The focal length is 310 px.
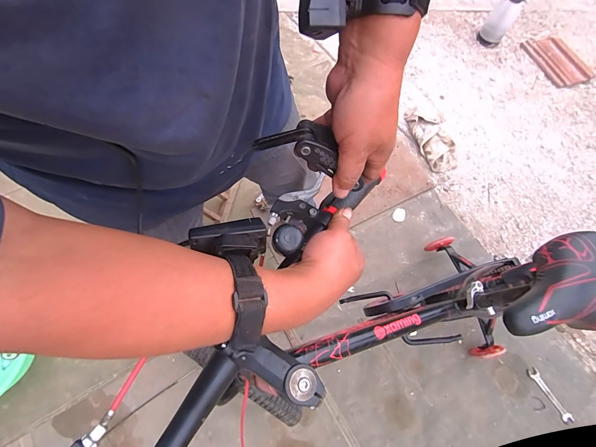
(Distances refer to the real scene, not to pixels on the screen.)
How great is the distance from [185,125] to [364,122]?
0.151 meters

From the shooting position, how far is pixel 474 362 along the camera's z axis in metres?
1.026

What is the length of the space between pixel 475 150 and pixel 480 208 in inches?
12.32

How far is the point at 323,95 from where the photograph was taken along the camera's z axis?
1533 millimetres

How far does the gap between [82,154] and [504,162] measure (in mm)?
1589

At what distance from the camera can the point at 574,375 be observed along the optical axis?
0.999 m

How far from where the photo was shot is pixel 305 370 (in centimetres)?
30.3

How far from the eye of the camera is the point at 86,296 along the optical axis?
6.56 inches

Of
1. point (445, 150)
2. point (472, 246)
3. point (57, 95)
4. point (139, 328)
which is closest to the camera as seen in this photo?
point (57, 95)

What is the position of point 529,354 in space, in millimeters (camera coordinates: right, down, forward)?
(770, 435, 1026)

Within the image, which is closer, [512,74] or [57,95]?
[57,95]

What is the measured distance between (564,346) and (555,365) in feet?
0.268

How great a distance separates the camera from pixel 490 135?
1.443 metres

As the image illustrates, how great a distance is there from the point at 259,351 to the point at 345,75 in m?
0.271

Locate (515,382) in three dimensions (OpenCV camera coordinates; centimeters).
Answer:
(69.7, 50.9, 98.9)

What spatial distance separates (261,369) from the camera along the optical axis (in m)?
0.299

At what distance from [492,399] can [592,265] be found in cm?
77.7

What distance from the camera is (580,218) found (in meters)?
1.223

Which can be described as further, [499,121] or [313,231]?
[499,121]

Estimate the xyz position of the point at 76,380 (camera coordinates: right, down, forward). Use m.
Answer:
(-0.724, 0.514, 1.009)

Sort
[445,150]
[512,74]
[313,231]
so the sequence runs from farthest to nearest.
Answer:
[512,74]
[445,150]
[313,231]

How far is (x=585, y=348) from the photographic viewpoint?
103.5cm
